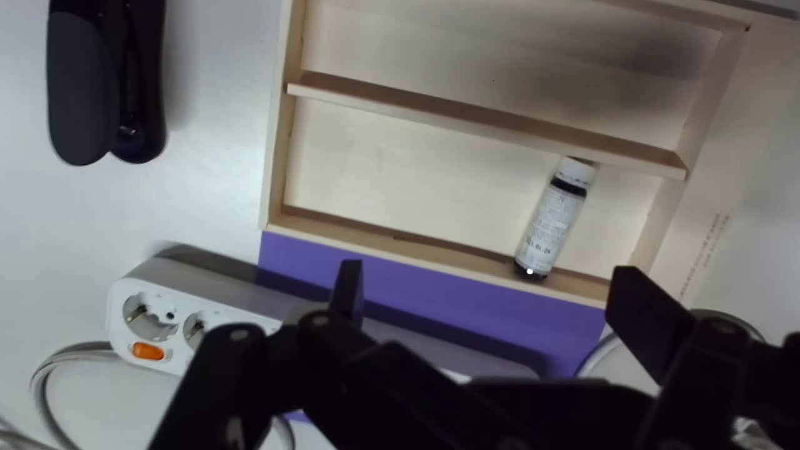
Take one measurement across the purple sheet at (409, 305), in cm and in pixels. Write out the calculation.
Real size ≈ 24.3 cm
Edges: (279, 275), (591, 347)
Size in pixels = √((591 - 279)² + (347 - 275)²) = 320 px
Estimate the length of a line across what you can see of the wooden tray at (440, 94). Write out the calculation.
Real size ≈ 29.1 cm
Edges: (270, 121), (758, 162)
Size in pixels = √((758 - 270)² + (162 - 121)²) = 490 px
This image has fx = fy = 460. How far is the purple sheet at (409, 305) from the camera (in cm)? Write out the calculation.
Depth = focal length · real size / size in pixels = 460 · 24.3 / 320 = 34.9 cm
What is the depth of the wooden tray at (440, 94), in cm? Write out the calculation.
Depth = focal length · real size / size in pixels = 460 · 29.1 / 490 = 27.3 cm
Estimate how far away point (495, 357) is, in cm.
35.1
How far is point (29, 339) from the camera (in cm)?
37.5
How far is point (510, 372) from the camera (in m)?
0.341
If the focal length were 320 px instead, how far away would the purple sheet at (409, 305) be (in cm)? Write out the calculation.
Depth = focal length · real size / size in pixels = 320 · 24.3 / 320 = 24.3 cm
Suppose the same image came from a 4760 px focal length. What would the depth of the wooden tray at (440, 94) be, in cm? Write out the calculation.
Depth = focal length · real size / size in pixels = 4760 · 29.1 / 490 = 282.7 cm
